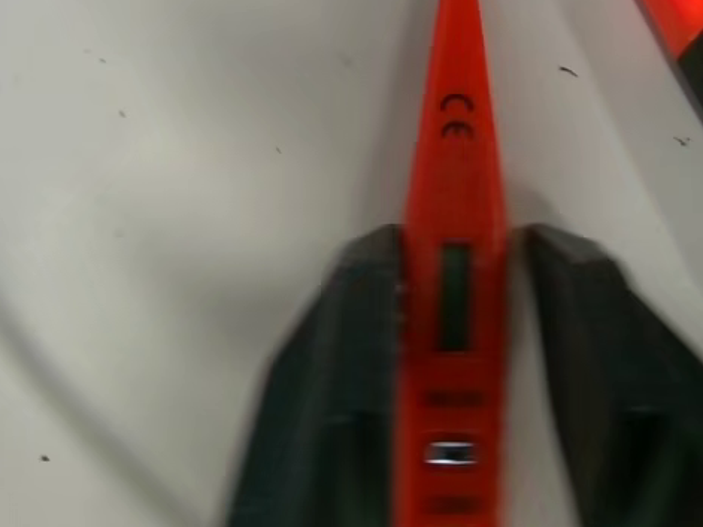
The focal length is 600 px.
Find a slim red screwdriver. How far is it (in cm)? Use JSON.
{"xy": [452, 214], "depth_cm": 9.2}
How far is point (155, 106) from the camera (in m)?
0.11
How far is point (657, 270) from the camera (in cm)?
9.9
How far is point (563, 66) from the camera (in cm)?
10.4
